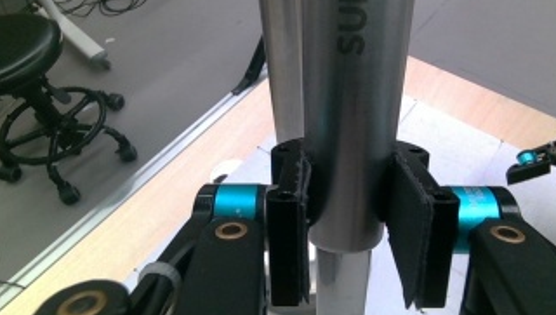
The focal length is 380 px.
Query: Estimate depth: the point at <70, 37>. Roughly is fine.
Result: ~1.60 meters.
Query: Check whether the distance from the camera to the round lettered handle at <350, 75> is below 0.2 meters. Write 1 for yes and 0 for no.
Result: 1
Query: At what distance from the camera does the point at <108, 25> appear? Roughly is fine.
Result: ~1.75 meters.
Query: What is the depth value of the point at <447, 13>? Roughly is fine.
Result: ~1.65 meters.
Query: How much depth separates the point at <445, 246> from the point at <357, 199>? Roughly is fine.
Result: ~0.02 meters.
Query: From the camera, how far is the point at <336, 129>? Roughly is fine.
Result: ~0.09 meters.
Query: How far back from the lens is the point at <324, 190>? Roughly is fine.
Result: ~0.10 meters.
